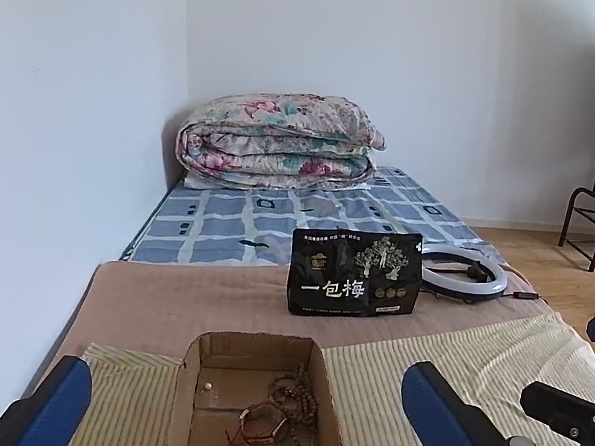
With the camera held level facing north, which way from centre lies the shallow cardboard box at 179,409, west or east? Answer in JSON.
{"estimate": "west"}
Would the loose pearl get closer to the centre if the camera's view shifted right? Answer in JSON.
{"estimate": "no"}
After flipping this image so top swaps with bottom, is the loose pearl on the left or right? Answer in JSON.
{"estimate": "left"}
